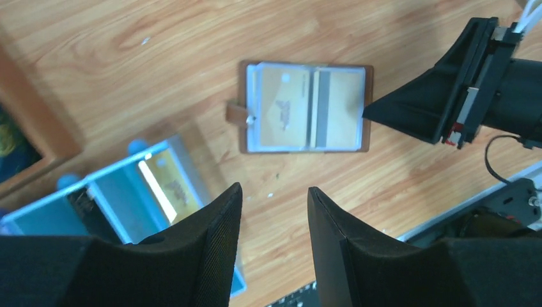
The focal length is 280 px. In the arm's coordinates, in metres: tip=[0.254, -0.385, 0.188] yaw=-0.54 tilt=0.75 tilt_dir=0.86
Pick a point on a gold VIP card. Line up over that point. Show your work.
Gold VIP card: at (307, 99)
Going straight down, the gripper lands at: (254, 152)
Error right in the image ≈ 0.059 m
Error up in the image ≈ 0.060 m
Image right, in the arm's axes = (cos(yaw), sin(yaw)) = (cos(-0.54), sin(-0.54)) = (0.858, -0.514)
Image up, in the arm's axes = (-sin(yaw), cos(yaw)) = (0.514, 0.858)
Move = error right × image right + error up × image up = 0.059 × (0.858, -0.514) + 0.060 × (0.514, 0.858) = (0.081, 0.021) m
New position = tip + move = (0.254, -0.385) + (0.081, 0.021) = (0.335, -0.364) m
Distance to move = √(0.081² + 0.021²) = 0.084 m
Lined up to begin with (within 0.02 m)? 0.084 ≥ 0.02, so no
